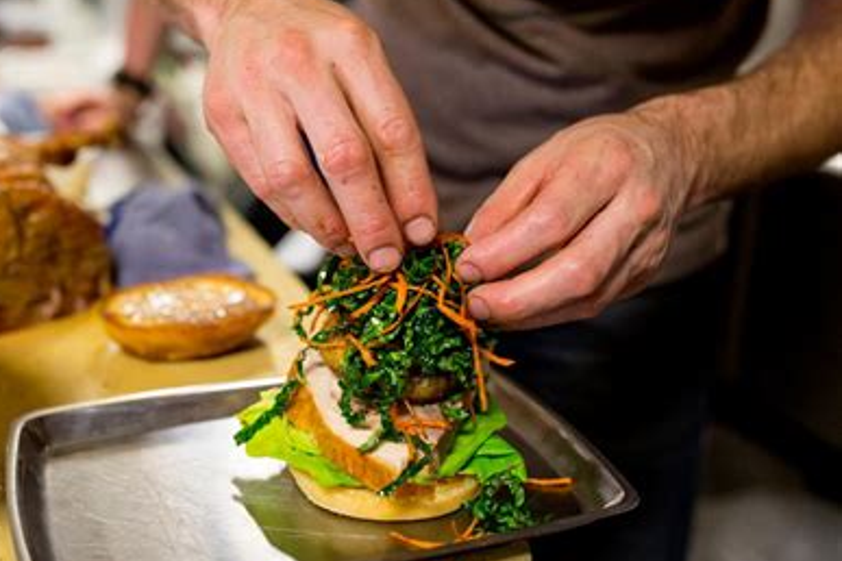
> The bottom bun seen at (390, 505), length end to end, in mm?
Around 95 mm
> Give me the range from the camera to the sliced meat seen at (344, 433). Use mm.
Around 937 mm
